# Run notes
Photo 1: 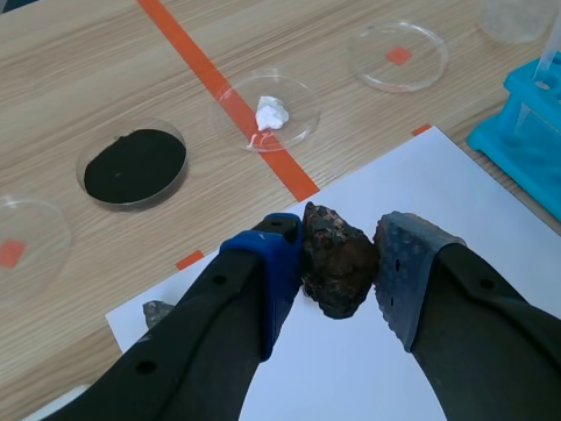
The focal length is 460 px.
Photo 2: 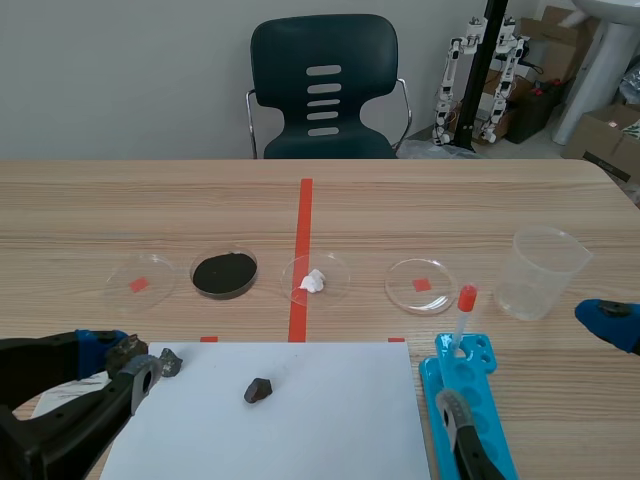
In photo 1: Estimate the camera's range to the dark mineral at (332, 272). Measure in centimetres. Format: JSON {"estimate_cm": 12.2}
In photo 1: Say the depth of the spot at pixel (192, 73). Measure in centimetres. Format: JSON {"estimate_cm": 43.7}
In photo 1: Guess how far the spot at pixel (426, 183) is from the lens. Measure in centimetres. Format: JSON {"estimate_cm": 35.1}
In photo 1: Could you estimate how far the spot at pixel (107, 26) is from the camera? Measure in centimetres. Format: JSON {"estimate_cm": 48.5}
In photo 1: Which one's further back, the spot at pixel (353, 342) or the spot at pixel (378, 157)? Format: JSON {"estimate": "spot at pixel (378, 157)"}
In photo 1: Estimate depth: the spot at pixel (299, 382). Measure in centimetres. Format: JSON {"estimate_cm": 27.6}
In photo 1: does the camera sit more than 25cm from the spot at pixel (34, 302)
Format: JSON {"estimate": true}
